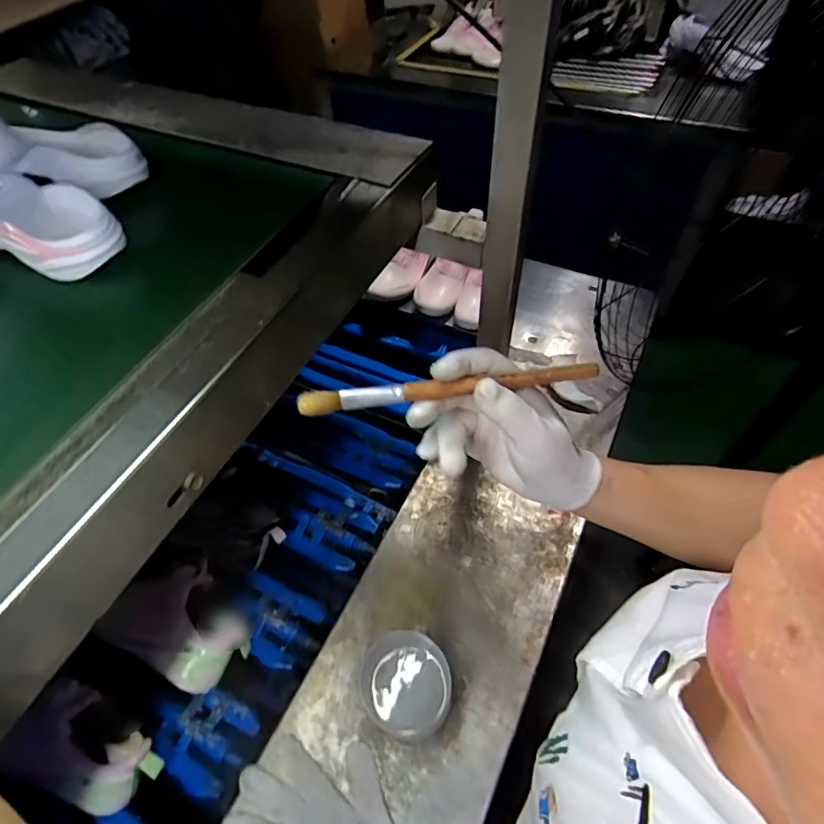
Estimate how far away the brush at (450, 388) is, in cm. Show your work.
Opposite edges: (297, 405), (598, 373)
True size parallel to the image plane ≈ 19.3 cm
Size in pixels = sqrt((598 - 297)^2 + (405 - 373)^2) = 303 px
Focal length ≈ 510 px
Depth = focal length * true size / size in pixels = 510 * 19.3 / 303 = 32.5 cm
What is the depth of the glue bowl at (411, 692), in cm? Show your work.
Opposite edges: (405, 630), (405, 741)
True size parallel to the image plane ≈ 12.2 cm
Size in pixels = 741 - 630 = 111 px
Depth = focal length * true size / size in pixels = 510 * 12.2 / 111 = 56.1 cm
